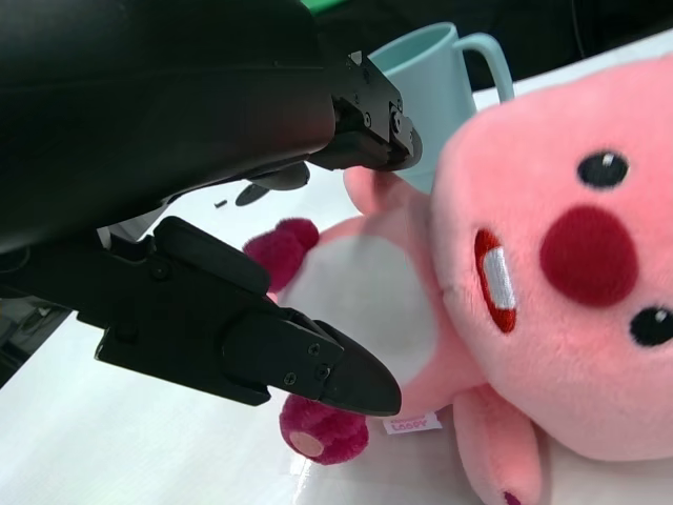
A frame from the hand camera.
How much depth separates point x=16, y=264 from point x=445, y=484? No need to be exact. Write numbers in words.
Four inches.
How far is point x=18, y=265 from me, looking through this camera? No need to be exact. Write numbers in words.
Three inches.
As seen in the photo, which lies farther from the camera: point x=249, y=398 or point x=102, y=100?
Point x=249, y=398.
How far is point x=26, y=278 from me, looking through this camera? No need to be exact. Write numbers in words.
Three inches.
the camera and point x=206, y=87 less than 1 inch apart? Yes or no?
No.
